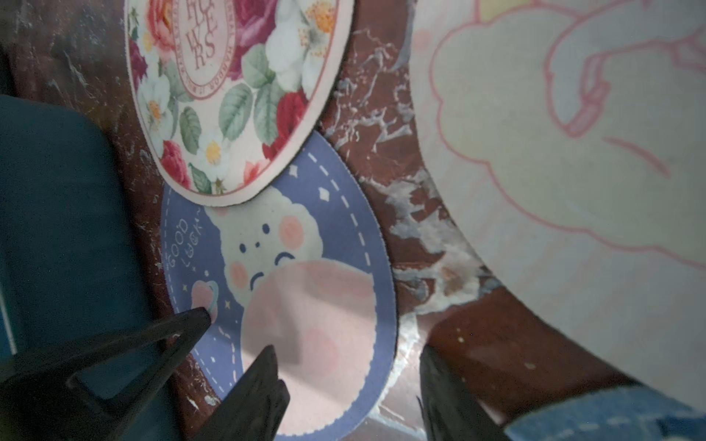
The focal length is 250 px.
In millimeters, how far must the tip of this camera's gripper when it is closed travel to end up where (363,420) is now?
44

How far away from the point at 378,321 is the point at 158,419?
0.21 m

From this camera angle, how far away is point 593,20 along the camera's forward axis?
0.06 metres

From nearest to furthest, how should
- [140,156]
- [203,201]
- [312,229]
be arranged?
[312,229]
[203,201]
[140,156]

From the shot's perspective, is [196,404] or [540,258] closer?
[540,258]

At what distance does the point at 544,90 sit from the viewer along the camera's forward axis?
0.224 feet

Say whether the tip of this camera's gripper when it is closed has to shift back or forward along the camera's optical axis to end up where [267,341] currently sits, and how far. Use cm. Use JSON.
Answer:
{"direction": "forward", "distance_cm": 4.5}

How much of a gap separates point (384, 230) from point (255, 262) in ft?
0.26

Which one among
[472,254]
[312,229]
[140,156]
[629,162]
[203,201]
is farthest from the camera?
[140,156]

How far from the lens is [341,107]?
3.96 inches

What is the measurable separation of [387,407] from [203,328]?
12.3 cm

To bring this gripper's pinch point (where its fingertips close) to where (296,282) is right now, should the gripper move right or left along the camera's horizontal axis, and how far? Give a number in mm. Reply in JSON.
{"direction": "left", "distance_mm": 25}

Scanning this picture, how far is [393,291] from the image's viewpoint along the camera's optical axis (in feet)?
0.32

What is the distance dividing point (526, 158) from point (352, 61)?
6.9cm

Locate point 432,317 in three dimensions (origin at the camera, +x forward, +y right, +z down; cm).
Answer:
(9.3, 3.3, 3.5)

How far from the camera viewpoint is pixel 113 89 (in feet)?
0.64

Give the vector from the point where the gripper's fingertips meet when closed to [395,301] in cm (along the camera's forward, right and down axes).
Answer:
(0.4, 1.9, -1.9)

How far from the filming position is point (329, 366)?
12.0cm

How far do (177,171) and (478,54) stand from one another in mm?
170

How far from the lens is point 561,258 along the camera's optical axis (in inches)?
2.79

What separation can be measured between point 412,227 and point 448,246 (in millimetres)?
14

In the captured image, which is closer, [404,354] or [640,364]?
[640,364]

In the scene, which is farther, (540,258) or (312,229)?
(312,229)

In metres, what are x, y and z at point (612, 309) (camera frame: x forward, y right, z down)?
(0.067, 0.072, 0.023)

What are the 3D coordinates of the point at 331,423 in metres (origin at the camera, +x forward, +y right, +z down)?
(0.124, -0.008, 0.097)

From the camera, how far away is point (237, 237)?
0.14m

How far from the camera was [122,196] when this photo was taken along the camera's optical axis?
20.2 cm
